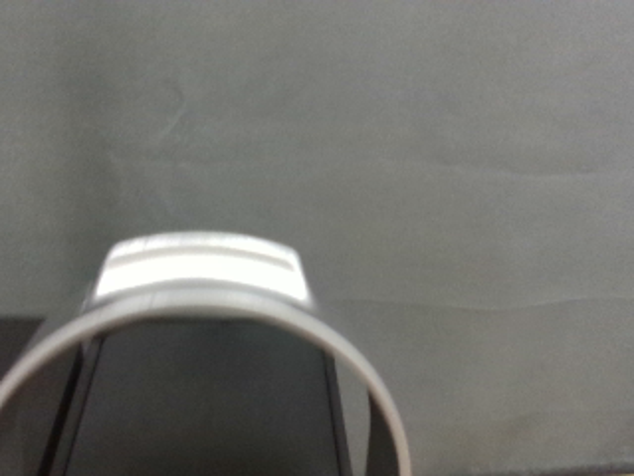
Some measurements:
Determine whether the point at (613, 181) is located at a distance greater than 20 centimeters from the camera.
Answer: yes
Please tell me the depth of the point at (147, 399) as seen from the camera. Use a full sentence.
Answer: The point at (147, 399) is at a depth of 27.2 centimeters.
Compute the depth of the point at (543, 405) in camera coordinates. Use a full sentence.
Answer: Seen from the camera, the point at (543, 405) lies at a depth of 60.6 centimeters.
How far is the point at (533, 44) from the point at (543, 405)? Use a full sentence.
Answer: distance from the point at (533, 44) to the point at (543, 405) is roughly 35.2 centimeters
